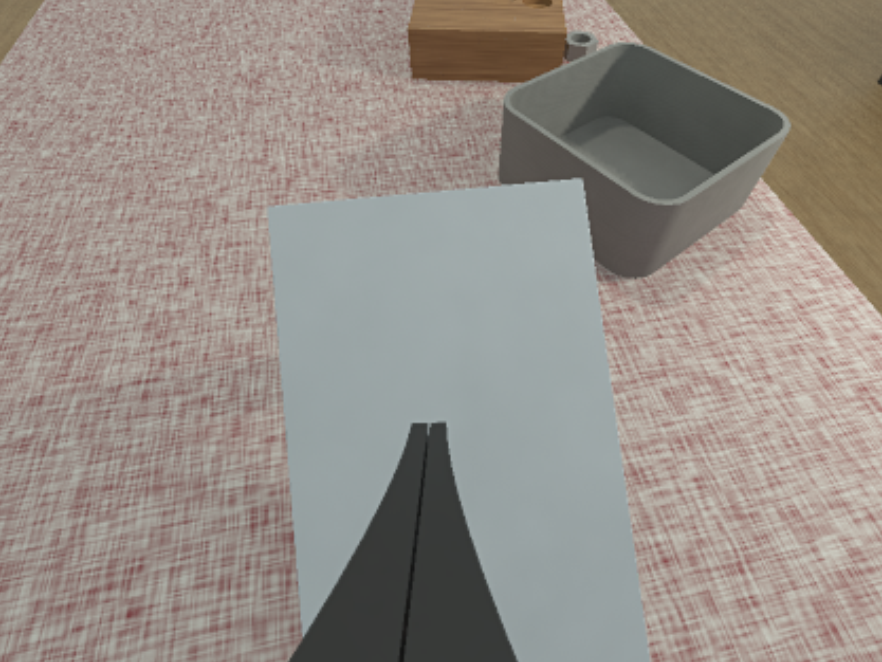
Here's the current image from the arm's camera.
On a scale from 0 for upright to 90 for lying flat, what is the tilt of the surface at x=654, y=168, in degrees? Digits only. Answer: 90
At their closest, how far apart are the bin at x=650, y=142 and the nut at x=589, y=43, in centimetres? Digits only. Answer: 11.6
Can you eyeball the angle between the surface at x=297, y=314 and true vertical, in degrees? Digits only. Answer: 59
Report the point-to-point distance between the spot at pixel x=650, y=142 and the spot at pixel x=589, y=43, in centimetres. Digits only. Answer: 18.3
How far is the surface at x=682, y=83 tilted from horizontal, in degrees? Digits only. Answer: 90
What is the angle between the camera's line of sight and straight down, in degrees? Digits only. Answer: 33
